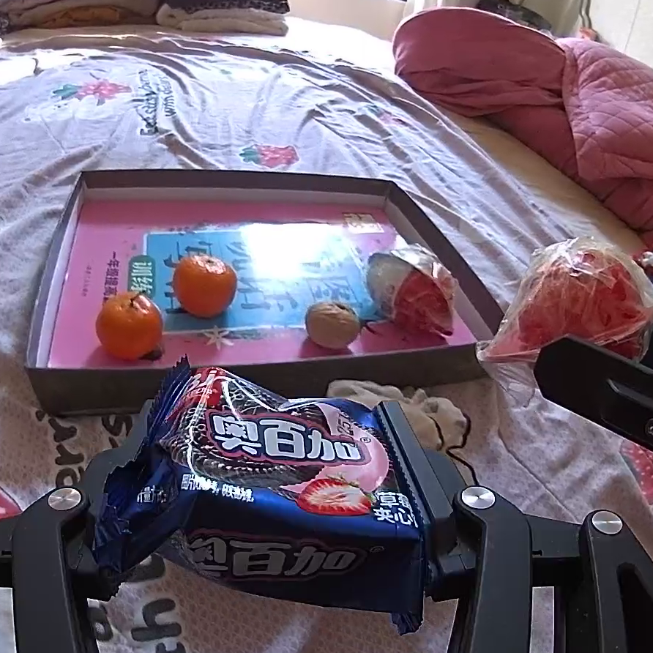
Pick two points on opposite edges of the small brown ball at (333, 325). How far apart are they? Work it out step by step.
True size ≈ 3.4 cm
Edges: (304, 325), (360, 325)
Size in the image = 360 − 304 = 56 px
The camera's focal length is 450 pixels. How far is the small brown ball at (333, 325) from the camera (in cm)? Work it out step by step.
Depth = focal length × true size / size in the image = 450 × 3.4 / 56 = 27.3 cm
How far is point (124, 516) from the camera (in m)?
0.072
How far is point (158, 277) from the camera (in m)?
0.315
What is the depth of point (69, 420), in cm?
21.2
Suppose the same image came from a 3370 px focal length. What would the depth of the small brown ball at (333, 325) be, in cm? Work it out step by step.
Depth = focal length × true size / size in the image = 3370 × 3.4 / 56 = 204.6 cm
